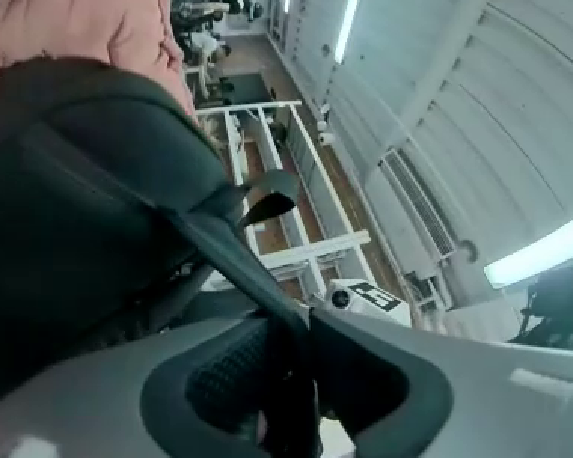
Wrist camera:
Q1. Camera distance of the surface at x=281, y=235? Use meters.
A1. 2.66

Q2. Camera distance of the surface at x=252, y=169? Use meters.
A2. 2.99

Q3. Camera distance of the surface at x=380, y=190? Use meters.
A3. 2.58

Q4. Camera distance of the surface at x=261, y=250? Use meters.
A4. 2.57

